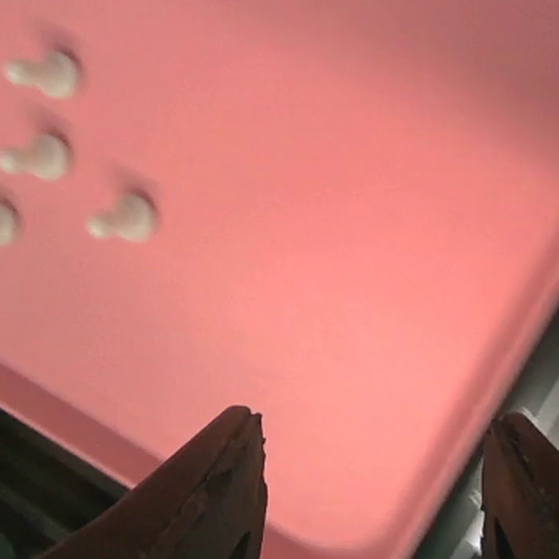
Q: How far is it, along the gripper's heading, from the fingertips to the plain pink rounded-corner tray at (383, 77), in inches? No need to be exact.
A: Roughly 5in.
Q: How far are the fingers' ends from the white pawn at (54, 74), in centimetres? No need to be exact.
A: My estimate: 18cm.
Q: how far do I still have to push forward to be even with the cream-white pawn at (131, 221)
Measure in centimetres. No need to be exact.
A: Something like 12cm.
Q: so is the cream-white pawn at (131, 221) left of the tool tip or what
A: yep
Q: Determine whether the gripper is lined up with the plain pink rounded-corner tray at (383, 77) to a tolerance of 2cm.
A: nope
